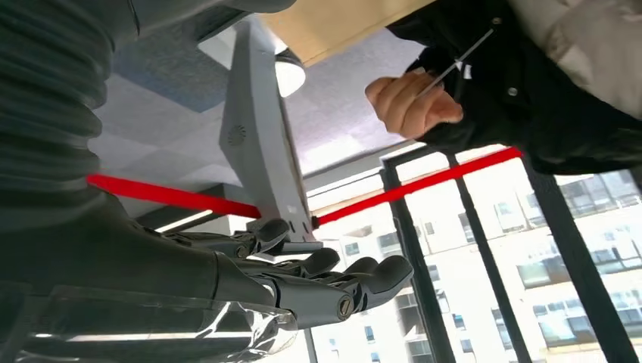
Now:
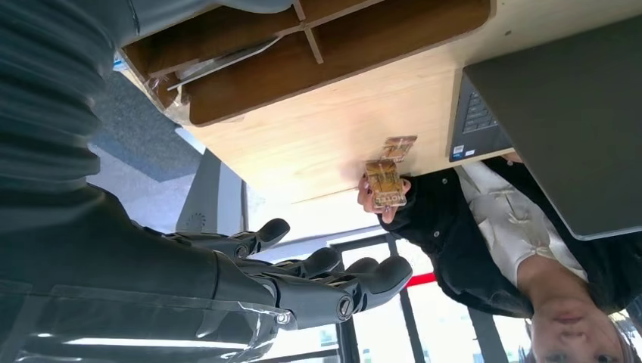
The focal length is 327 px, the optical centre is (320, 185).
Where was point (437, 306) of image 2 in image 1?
[504, 208]
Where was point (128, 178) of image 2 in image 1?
[169, 113]
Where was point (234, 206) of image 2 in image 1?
[272, 116]
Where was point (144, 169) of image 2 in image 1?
[180, 99]
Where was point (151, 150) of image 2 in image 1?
[181, 77]
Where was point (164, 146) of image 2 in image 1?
[192, 69]
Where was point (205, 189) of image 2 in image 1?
[239, 100]
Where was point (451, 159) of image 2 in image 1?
out of view
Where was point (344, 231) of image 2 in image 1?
[395, 144]
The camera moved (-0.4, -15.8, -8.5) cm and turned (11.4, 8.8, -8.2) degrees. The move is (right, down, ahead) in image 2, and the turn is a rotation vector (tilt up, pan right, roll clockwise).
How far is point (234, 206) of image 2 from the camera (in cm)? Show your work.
In image 1: (272, 116)
Lens distortion: small
With the camera's turn undone = (272, 116) rotated by (-11.4, -8.8, 8.2) degrees = (227, 171)
Disparity in y = 171 - 206 = -35 px
Pixels from centre = 171 - 185 = -14 px
Depth = (focal length * move down - pixels from centre * move ahead) / disparity = (327 * (-15.8) - (-14) * (-8.5)) / (-35) = (-5166.6 - 119) / (-35) = -5285.6 / (-35) = 151.0 cm
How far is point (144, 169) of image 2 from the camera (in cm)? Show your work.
In image 1: (180, 99)
Lens distortion: small
With the camera's turn undone = (180, 99) rotated by (-11.4, -8.8, 8.2) degrees = (133, 139)
Disparity in y = 139 - 169 = -30 px
Pixels from centre = 139 - 185 = -46 px
Depth = (focal length * move down - pixels from centre * move ahead) / disparity = (327 * (-15.8) - (-46) * (-8.5)) / (-30) = (-5166.6 - 391) / (-30) = -5557.6 / (-30) = 185.3 cm
